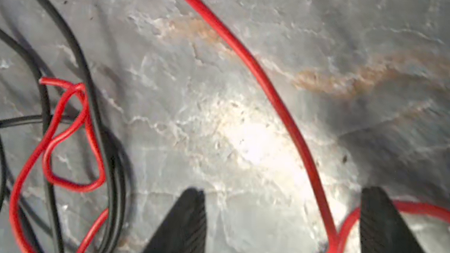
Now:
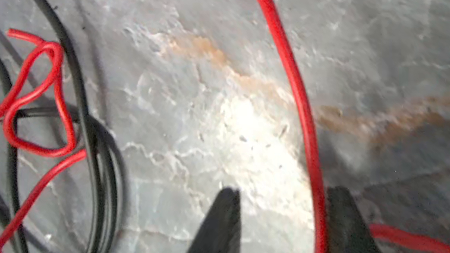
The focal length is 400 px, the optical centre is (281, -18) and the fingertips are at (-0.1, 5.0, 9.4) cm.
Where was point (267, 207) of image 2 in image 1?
[256, 161]
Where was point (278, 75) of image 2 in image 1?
[262, 47]
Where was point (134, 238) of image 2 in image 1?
[142, 200]
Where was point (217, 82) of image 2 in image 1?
[211, 57]
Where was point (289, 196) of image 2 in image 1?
[275, 150]
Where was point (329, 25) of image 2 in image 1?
[304, 1]
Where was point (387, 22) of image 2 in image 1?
out of view
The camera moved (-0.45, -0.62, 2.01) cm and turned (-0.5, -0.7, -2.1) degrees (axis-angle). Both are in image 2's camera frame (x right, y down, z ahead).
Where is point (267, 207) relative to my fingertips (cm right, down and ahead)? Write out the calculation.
Match in image 1: (256, 161)
Lens distortion: small
With the camera's turn undone = (256, 161) rotated by (0.5, 0.7, 2.1) degrees = (255, 156)
Disparity in y = 156 - 207 = -51 px
Pixels from centre = 156 - (-18) = 174 px
Depth = (focal length * move down - pixels from centre * move ahead) / disparity = (400 * (-0.62) - 174 * 2.01) / (-51) = (-248 - 349.74) / (-51) = -597.74 / (-51) = 11.7 cm
Right of the camera: about -0.4 cm
Down from the camera: about 6.2 cm
Offset = (right, down, depth) - fingertips = (-0.4, 6.2, 11.7) - (-0.1, 5.0, 9.4) = (-0.3, 1.2, 2.3) cm
Is that point where the fingertips would close? no
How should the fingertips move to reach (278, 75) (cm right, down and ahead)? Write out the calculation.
Match in image 1: (262, 47)
Lens distortion: small
With the camera's turn undone = (262, 47) rotated by (0.5, 0.7, 2.1) degrees = (265, 43)
Disparity in y = 43 - 75 = -32 px
Pixels from centre = 43 - (-18) = 61 px
Depth = (focal length * move down - pixels from centre * move ahead) / disparity = (400 * (-0.62) - 61 * 2.01) / (-32) = (-248 - 122.61) / (-32) = -370.61 / (-32) = 11.6 cm
Right of the camera: about -0.1 cm
Down from the camera: about 2.5 cm
Offset = (right, down, depth) - fingertips = (-0.1, 2.5, 11.6) - (-0.1, 5.0, 9.4) = (0.0, -2.5, 2.2) cm
Is that point where the fingertips would close? no
